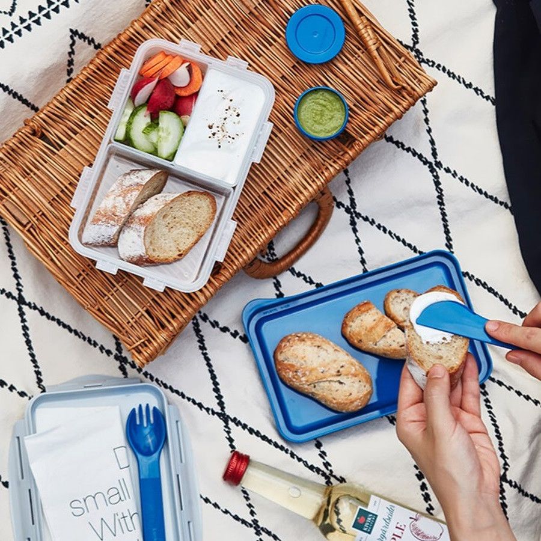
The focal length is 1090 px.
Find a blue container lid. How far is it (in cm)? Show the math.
Location: (315, 33)
Edge pixels: (289, 48), (341, 19)
Span in the image = √((341 − 289)² + (48 − 19)²) = 60 px
True span ≈ 5.8 cm
Distance = focal length × true span ÷ span in the image = 1090 × 5.8 ÷ 60 = 105.4 cm
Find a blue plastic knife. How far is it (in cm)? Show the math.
Location: (458, 322)
Edge pixels: (425, 309), (516, 347)
Span in the image = √((516 − 425)² + (347 − 309)²) = 99 px
True span ≈ 9.2 cm
Distance = focal length × true span ÷ span in the image = 1090 × 9.2 ÷ 99 = 101.3 cm
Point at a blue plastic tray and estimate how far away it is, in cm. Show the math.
Location: (329, 326)
Edge pixels: (265, 389), (458, 268)
Span in the image = √((458 − 265)² + (389 − 268)²) = 228 px
True span ≈ 24.2 cm
Distance = focal length × true span ÷ span in the image = 1090 × 24.2 ÷ 228 = 115.7 cm
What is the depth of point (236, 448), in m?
1.15
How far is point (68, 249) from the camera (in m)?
1.05
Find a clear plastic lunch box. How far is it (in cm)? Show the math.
Location: (177, 172)
Edge pixels: (136, 273), (211, 57)
Span in the image = √((211 − 136)² + (273 − 57)²) = 229 px
True span ≈ 22.1 cm
Distance = focal length × true span ÷ span in the image = 1090 × 22.1 ÷ 229 = 105.2 cm
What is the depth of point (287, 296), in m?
1.16
